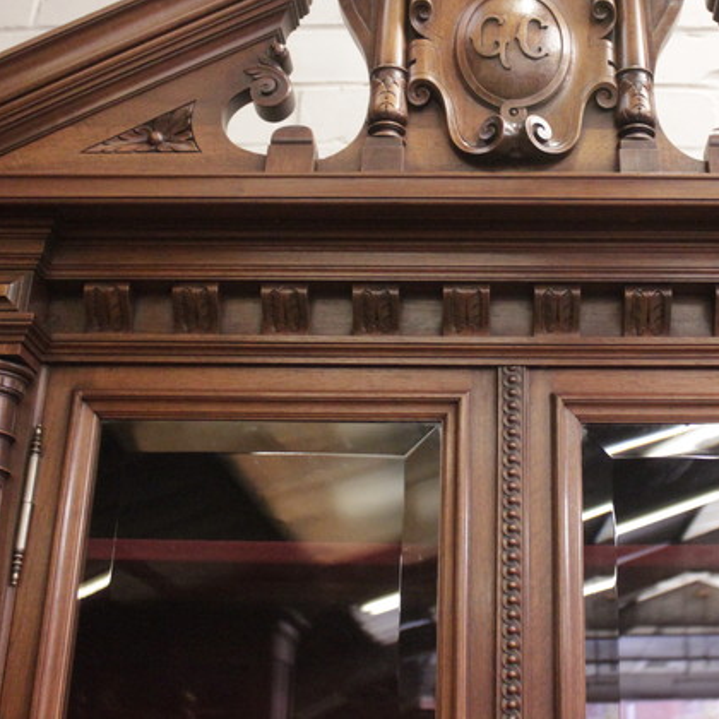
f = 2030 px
Query: Not the length, the width: how wide is the oval medallion in feet?
Result: 0.4 ft
